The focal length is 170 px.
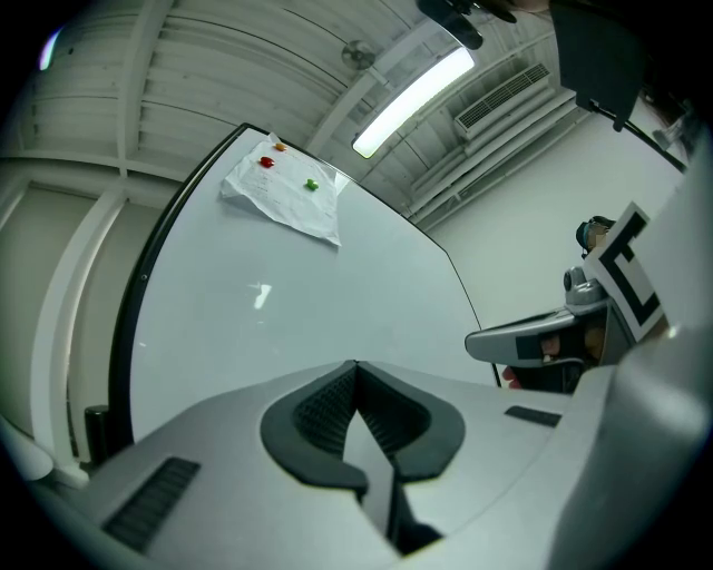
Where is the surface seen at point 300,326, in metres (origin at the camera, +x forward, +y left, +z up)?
(0.182, 0.064, -0.050)

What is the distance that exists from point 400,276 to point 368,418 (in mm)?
343

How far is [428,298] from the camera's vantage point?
45.6 centimetres

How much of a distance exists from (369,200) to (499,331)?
519mm

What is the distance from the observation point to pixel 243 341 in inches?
5.37

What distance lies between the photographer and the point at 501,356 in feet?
0.34

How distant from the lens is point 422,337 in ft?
1.12

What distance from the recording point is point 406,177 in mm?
1756

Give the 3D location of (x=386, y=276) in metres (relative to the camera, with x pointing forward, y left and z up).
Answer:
(0.354, -0.063, 0.014)

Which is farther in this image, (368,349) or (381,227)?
(381,227)

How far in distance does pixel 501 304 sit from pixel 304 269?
1947mm

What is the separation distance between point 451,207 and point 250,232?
2309 millimetres

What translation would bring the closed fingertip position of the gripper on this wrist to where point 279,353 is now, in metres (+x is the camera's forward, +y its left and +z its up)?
(0.043, 0.086, -0.018)

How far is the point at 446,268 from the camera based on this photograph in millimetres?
824

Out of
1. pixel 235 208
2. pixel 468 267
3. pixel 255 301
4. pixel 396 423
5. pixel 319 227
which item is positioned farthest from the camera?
pixel 468 267

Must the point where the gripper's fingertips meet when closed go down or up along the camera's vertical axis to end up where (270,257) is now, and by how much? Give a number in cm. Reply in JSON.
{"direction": "up", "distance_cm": 8.5}

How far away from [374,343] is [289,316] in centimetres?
13.3

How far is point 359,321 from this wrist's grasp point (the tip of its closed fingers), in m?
0.14

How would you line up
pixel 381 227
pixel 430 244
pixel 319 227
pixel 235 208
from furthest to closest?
pixel 430 244 → pixel 381 227 → pixel 319 227 → pixel 235 208

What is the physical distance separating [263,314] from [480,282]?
2.02m

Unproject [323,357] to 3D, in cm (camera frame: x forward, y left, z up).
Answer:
(18.2, 3.8, -8.7)

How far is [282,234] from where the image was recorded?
224mm

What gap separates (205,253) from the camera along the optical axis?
0.14 m

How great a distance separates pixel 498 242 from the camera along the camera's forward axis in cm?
147.8

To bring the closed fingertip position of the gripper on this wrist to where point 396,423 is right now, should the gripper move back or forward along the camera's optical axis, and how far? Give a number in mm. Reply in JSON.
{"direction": "back", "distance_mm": 41}

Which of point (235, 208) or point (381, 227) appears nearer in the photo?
point (235, 208)
